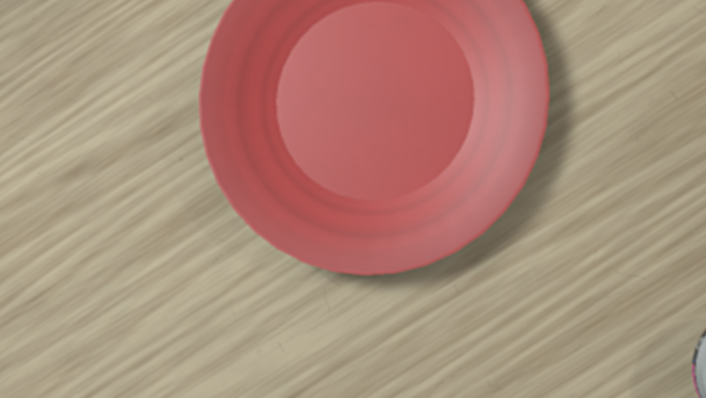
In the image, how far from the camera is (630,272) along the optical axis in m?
0.755

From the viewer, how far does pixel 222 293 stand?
0.815 meters

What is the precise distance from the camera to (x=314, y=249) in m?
0.785

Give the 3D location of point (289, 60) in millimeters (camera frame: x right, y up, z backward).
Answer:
(-46, 102, -817)

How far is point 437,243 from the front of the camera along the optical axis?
0.767m

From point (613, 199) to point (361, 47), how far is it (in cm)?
21.2

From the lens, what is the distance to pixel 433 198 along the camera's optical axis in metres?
0.781

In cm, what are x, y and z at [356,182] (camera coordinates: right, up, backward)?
(0.3, 1.2, -79.8)

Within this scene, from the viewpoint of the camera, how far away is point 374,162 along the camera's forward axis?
0.797 m

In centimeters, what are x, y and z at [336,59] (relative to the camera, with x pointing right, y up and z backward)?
(-1.1, 10.2, -81.0)

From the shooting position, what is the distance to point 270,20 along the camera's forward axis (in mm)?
815

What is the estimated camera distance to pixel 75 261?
0.841 metres

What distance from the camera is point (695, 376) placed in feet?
2.339
